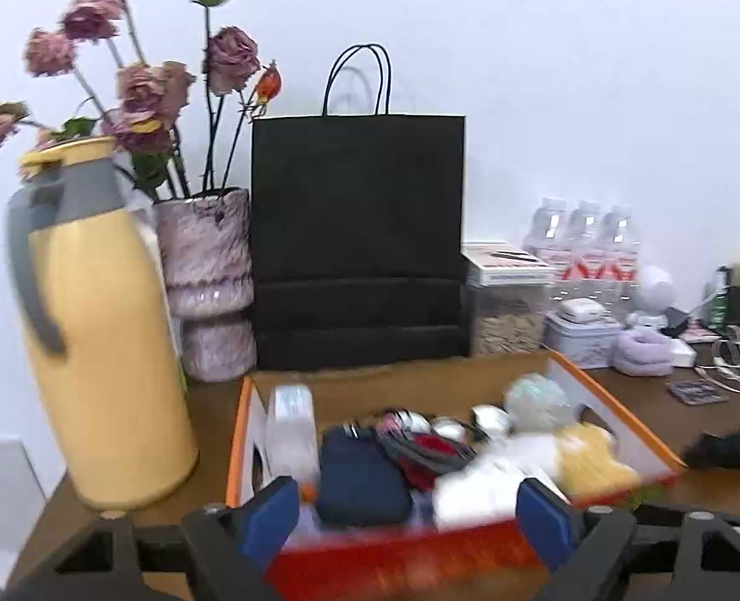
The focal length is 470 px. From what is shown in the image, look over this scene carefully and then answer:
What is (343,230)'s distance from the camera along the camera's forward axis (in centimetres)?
54.2

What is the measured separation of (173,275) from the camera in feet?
1.713

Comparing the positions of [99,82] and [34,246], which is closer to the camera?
[34,246]

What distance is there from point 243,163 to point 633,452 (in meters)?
0.548

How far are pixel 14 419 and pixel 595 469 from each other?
94.2 centimetres

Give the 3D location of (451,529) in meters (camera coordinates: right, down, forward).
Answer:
(0.046, 0.131, 0.241)

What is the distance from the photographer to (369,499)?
312 mm

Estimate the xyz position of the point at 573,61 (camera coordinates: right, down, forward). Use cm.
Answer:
(29.2, -37.6, 59.1)

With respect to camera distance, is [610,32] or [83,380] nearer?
[83,380]

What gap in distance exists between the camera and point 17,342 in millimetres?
642

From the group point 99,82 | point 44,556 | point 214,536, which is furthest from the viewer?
point 99,82

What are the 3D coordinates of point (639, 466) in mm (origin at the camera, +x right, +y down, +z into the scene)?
(218, 129, 313)

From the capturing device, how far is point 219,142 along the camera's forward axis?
570 millimetres

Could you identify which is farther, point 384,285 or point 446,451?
point 384,285

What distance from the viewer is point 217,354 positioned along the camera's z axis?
0.571 metres

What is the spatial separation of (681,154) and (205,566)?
85.2cm

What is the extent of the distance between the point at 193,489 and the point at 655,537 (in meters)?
0.397

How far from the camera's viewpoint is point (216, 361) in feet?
1.879

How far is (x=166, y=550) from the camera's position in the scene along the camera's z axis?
0.082m

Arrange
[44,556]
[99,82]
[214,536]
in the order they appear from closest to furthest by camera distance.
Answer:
[214,536] < [44,556] < [99,82]

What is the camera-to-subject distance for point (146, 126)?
39.9 cm

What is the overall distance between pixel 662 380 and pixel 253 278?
22.14 inches

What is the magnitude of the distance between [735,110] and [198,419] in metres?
1.006
